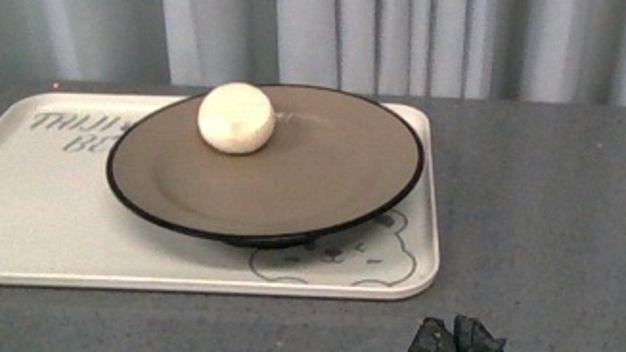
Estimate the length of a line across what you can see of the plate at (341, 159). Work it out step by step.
Real span: about 22.1 cm
Edge pixels: (108, 166), (422, 166)
Span in pixels = 422 - 108 = 314 px
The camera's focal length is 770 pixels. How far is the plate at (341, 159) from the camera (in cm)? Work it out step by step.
Depth = focal length * real span / span in pixels = 770 * 22.1 / 314 = 54.2 cm
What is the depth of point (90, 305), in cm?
47.7
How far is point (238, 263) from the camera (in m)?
0.515
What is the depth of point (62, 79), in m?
0.776
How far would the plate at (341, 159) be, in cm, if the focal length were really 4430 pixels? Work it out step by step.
Depth = focal length * real span / span in pixels = 4430 * 22.1 / 314 = 311.8 cm
